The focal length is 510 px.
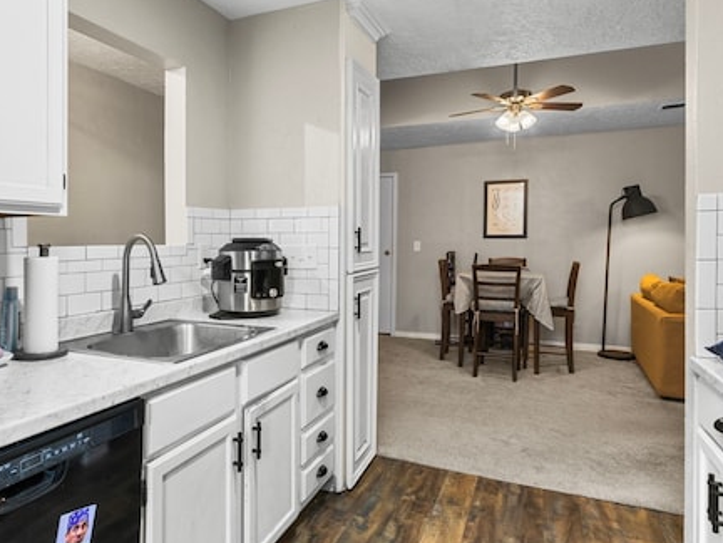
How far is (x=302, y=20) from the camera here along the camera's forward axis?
2444 mm

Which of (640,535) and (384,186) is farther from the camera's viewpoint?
(384,186)

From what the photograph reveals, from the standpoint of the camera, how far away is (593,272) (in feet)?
18.6

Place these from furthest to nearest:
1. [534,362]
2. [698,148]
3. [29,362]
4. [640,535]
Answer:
[534,362] → [640,535] → [698,148] → [29,362]

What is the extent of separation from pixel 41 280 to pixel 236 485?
0.90m

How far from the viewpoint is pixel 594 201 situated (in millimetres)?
5601

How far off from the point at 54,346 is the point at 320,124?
60.6 inches

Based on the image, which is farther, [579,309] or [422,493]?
[579,309]

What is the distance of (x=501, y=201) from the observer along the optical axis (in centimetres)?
586

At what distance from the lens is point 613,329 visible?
222 inches

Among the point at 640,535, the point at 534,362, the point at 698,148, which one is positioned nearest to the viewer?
the point at 698,148

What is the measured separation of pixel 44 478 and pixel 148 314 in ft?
3.75

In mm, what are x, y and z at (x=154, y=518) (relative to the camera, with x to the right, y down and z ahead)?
(-551, 652, 1338)

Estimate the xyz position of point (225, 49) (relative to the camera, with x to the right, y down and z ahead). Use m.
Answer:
(-0.73, -1.18, 2.57)

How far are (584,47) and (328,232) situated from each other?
2110 millimetres

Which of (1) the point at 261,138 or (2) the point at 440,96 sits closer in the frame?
(1) the point at 261,138

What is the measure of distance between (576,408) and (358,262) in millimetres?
2191

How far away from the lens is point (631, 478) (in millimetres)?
2808

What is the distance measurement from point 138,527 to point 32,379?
0.45m

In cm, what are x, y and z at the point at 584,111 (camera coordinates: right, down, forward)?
(197, -143, 462)

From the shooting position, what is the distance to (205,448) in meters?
1.52

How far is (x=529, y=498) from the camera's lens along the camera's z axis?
2.60m

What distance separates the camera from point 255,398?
70.1 inches
